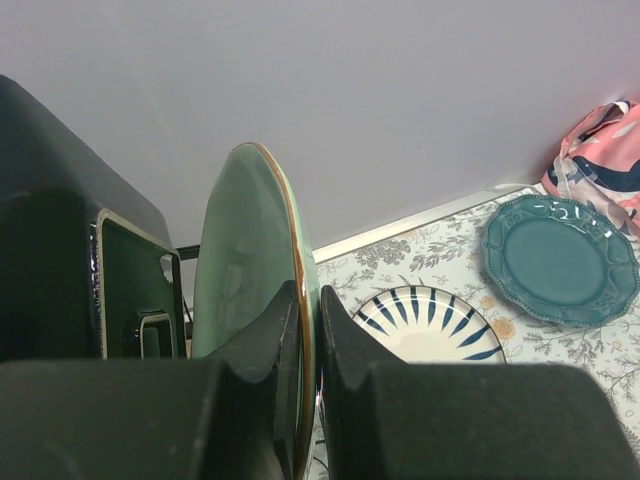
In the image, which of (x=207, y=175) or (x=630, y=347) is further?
(x=630, y=347)

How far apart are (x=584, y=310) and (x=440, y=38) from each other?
1.267 ft

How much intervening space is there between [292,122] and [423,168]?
22.2 centimetres

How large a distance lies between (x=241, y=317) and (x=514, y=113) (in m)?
0.464

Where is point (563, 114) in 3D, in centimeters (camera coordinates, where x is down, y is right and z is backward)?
(-18.1, 35.2, -54.2)

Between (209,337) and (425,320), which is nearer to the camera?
(209,337)

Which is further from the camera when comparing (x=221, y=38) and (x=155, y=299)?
(x=221, y=38)

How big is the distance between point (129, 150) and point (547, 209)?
22.05 inches

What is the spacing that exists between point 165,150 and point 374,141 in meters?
0.226

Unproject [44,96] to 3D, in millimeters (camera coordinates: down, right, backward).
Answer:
(-105, -191, -277)

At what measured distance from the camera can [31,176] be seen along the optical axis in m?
0.171

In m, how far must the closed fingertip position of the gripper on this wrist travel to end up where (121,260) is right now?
0.109

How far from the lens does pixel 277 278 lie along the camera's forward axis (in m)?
0.174

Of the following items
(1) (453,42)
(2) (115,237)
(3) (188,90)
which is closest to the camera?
(2) (115,237)

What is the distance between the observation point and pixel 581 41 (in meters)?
0.435

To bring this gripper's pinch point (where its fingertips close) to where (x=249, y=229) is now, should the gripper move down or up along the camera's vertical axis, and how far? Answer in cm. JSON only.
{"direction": "up", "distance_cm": 2.5}

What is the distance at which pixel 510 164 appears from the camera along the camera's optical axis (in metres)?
0.599

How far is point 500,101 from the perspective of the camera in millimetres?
469

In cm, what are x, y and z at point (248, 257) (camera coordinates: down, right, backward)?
(0.7, -3.4, -20.8)

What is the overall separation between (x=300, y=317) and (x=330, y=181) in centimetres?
37.2

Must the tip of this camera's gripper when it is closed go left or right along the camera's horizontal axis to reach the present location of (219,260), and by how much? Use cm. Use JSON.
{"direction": "left", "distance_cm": 5.6}

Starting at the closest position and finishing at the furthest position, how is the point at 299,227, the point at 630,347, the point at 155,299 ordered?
the point at 299,227 → the point at 155,299 → the point at 630,347

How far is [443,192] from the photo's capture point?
593 mm

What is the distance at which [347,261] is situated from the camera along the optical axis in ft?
1.873

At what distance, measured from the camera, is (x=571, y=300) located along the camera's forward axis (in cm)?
51.4

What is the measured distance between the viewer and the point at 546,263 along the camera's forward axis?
1.780 ft

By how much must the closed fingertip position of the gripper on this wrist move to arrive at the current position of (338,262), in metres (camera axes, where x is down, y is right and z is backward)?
(0.009, 0.040, -0.421)
